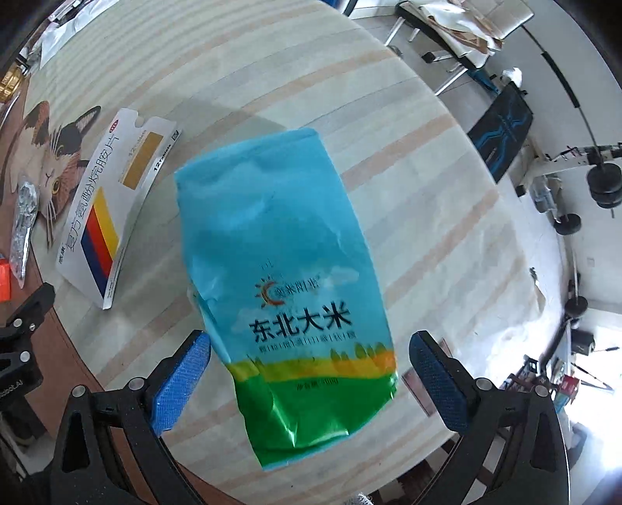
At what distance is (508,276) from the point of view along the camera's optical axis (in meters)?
0.218

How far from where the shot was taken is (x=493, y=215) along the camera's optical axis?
0.682 ft

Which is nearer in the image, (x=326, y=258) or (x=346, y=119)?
(x=326, y=258)

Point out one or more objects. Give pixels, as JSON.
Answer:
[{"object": "blue-green rice bag", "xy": [288, 295]}]

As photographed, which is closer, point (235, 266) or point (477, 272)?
point (235, 266)

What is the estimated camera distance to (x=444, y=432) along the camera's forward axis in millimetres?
223

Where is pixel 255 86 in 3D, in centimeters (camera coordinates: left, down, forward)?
(4.6, -15.5, 16.5)

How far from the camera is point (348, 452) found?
0.659 feet

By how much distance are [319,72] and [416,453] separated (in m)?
0.438

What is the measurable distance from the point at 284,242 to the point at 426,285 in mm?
136

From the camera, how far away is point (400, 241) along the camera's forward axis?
0.189 meters

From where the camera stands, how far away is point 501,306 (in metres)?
0.219

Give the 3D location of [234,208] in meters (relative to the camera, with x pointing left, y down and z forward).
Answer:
(0.041, -0.031, 0.127)

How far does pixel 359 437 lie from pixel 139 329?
23.0cm

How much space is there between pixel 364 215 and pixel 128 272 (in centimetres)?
19.4

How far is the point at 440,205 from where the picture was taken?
195 mm

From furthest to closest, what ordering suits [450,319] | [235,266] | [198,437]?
[450,319]
[198,437]
[235,266]

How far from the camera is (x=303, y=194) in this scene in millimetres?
133
